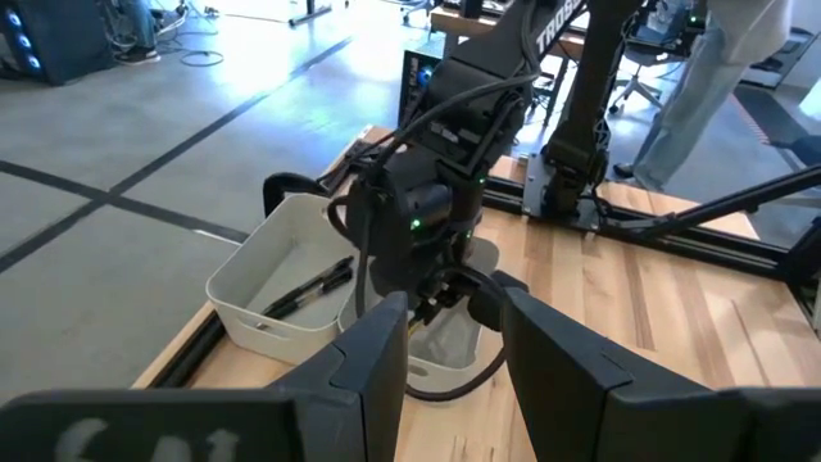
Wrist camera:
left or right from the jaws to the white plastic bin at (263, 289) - left
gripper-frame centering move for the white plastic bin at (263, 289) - left 197 mm, then down 181 mm
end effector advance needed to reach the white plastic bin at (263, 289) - 359 mm
